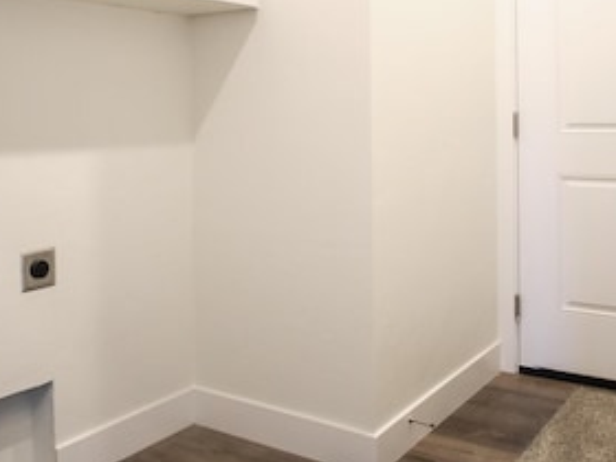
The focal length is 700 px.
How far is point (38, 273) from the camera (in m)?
1.984
